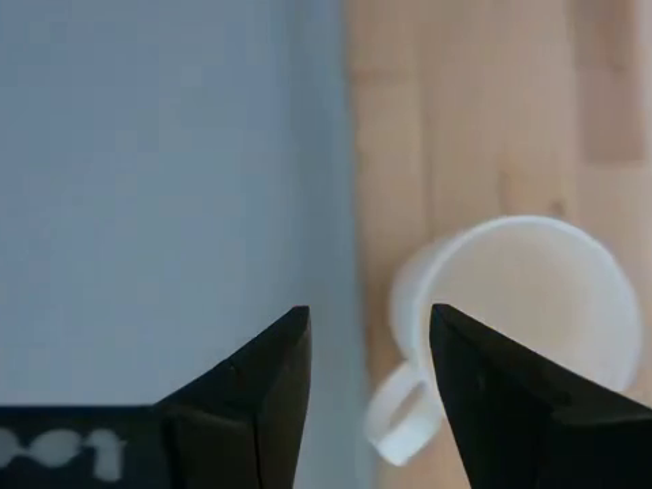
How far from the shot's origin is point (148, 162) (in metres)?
0.256

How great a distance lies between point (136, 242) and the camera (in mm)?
254

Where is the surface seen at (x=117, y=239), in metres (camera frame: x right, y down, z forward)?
(-0.120, -0.003, 0.254)

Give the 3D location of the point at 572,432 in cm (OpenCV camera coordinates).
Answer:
(3.1, 2.4, 5.4)

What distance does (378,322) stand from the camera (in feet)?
0.829

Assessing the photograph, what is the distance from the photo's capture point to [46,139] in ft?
0.843

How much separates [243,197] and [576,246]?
0.561 ft

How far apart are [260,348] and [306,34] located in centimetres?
22.6

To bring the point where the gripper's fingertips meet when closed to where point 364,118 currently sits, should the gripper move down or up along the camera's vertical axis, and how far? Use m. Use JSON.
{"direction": "up", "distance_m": 0.094}

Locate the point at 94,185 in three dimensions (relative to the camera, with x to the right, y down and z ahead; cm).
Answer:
(-13.3, -3.4, 25.6)

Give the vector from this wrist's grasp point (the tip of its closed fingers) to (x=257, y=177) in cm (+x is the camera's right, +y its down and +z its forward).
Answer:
(-5.2, -5.9, 14.6)

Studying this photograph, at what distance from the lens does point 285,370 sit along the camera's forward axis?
0.073m

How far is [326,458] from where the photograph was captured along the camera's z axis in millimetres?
248

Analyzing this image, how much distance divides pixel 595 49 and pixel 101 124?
0.296 meters

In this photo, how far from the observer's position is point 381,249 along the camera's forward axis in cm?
25.4

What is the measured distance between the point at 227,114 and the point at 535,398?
9.25 inches

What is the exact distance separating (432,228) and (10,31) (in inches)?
10.71

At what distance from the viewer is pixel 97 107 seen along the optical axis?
25.8cm

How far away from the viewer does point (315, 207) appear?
0.252m

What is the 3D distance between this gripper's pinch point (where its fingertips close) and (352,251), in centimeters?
14.6

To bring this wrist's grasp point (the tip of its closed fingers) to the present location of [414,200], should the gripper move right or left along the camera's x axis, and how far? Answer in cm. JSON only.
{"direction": "right", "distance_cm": 3.9}

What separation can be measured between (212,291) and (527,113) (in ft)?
0.696
